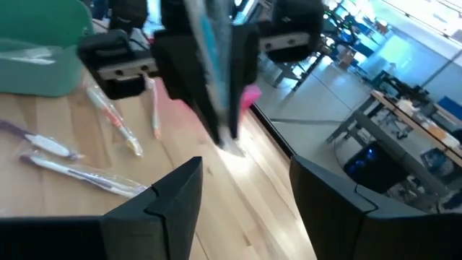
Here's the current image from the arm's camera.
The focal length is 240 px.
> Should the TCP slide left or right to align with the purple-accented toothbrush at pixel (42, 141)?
From what I can see, left.
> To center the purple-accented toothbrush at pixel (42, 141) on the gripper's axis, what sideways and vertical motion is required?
Go 280 mm left and 80 mm down.
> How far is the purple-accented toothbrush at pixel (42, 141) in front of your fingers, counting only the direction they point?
Still 208 mm.
